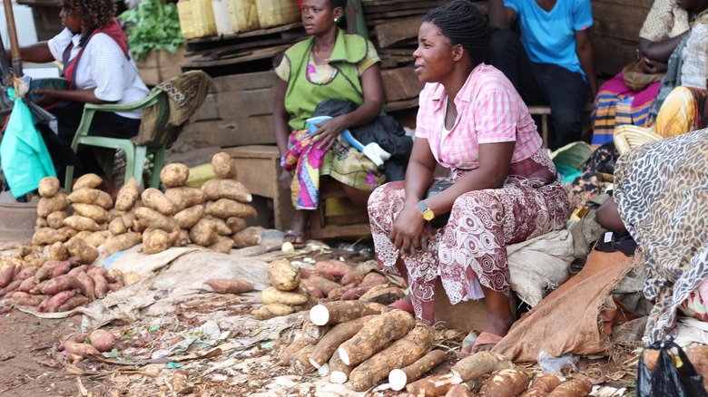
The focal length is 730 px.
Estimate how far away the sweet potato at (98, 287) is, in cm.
418.4
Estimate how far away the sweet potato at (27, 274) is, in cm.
435.2
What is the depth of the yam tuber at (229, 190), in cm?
487.9
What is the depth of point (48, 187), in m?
4.95
